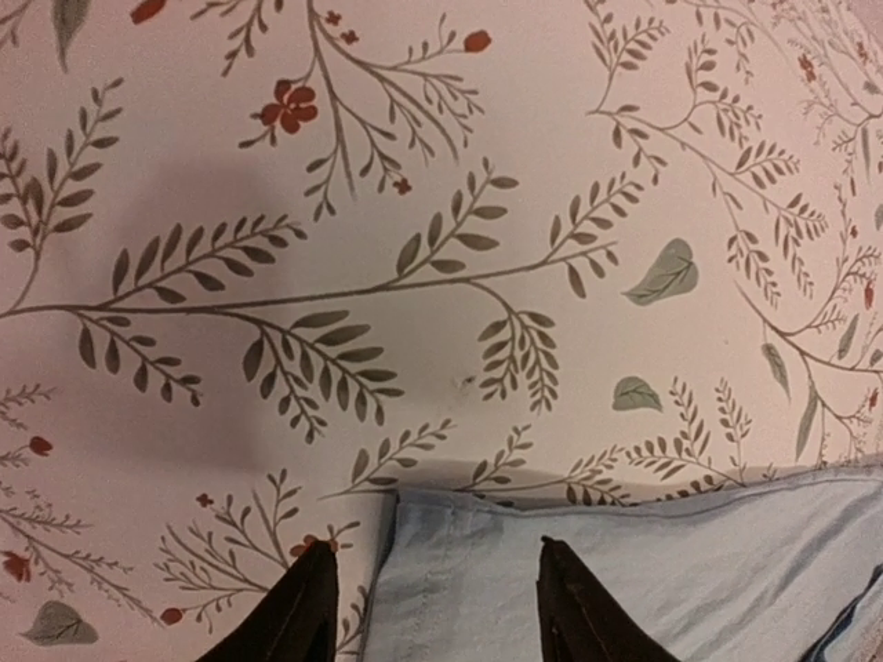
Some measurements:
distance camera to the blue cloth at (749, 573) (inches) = 7.1
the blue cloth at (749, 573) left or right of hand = right
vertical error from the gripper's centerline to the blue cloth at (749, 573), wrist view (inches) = down 4.2
